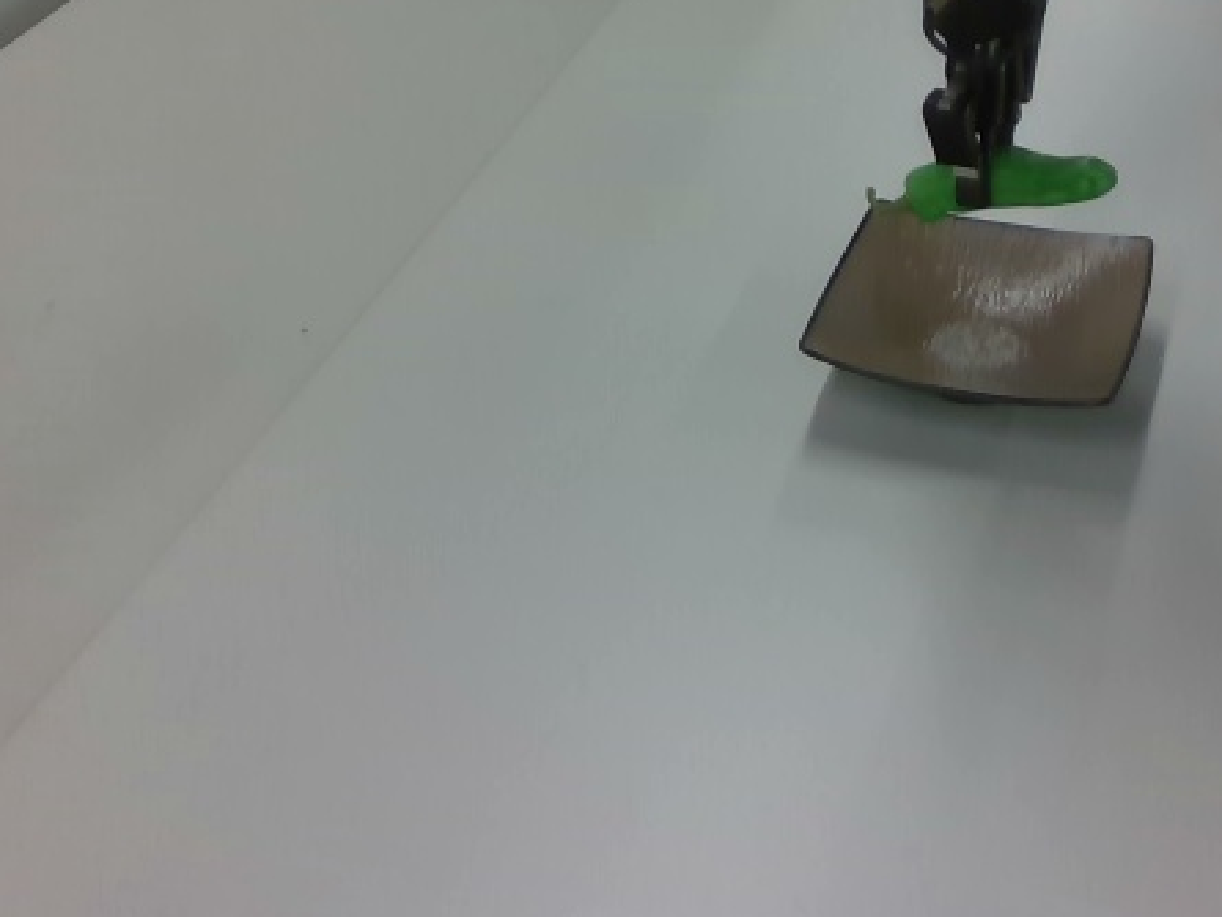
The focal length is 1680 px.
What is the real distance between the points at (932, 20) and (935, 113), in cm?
5.8
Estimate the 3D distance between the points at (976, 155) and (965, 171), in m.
0.033
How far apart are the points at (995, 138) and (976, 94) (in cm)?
8.1
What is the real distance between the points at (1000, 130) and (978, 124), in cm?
5.5
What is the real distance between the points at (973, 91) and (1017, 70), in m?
0.049
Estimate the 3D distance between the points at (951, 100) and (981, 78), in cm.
2.9
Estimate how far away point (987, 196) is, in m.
1.098
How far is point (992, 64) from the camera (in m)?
1.045
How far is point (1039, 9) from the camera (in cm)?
102.1
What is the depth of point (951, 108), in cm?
102.3
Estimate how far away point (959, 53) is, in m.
1.029
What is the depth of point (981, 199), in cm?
110.1
